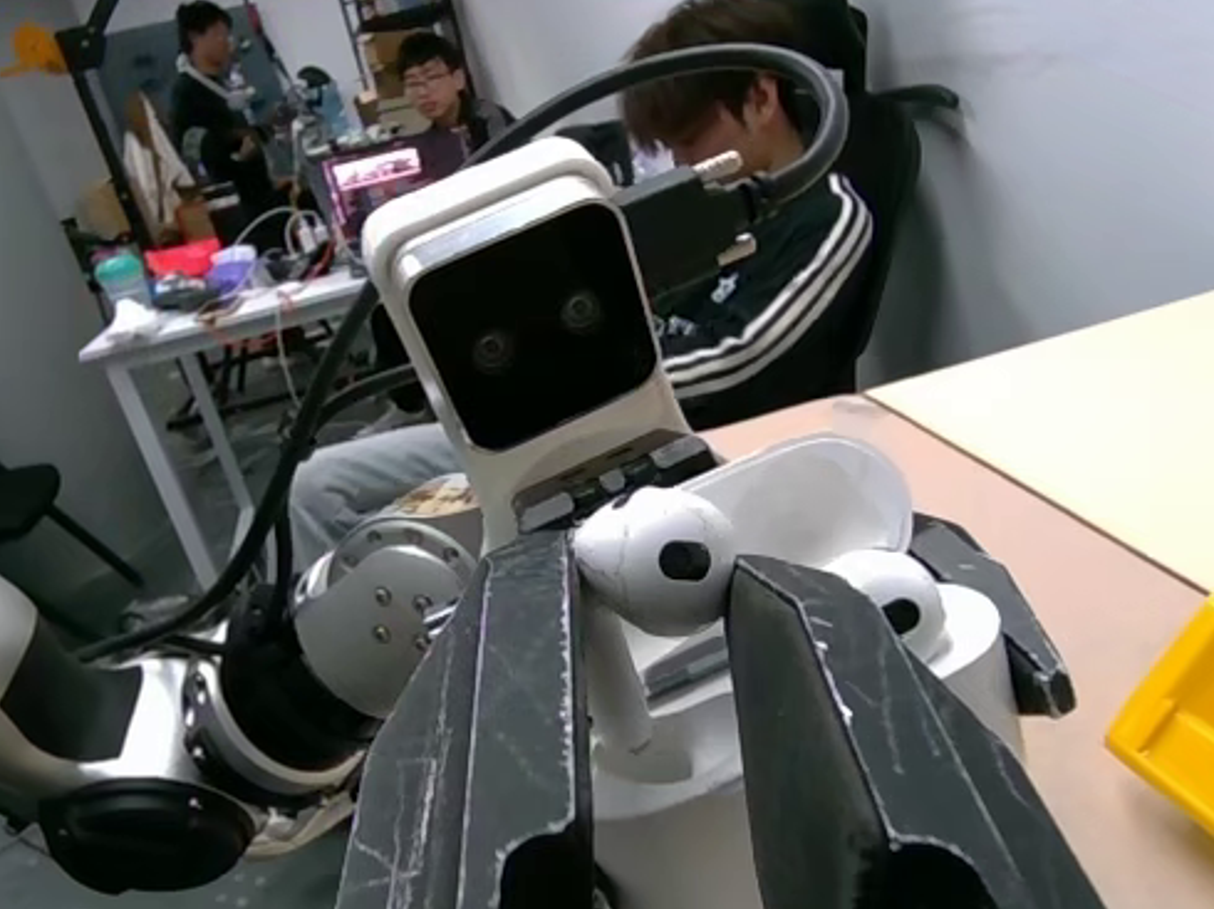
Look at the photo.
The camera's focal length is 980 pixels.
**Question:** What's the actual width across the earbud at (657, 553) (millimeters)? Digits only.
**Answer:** 16

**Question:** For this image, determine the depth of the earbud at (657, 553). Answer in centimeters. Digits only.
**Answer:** 9.6

